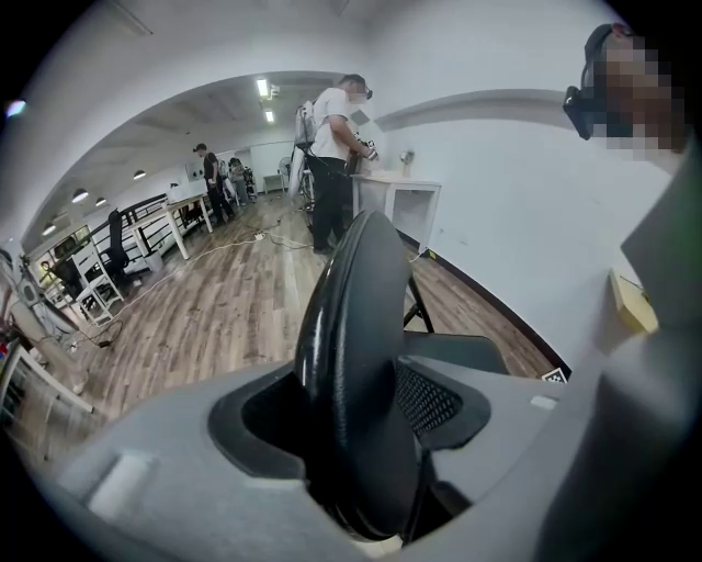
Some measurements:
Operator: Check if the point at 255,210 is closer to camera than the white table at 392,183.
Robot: no
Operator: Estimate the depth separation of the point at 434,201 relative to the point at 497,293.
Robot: ~0.36 meters
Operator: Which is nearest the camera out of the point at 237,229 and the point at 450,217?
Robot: the point at 450,217
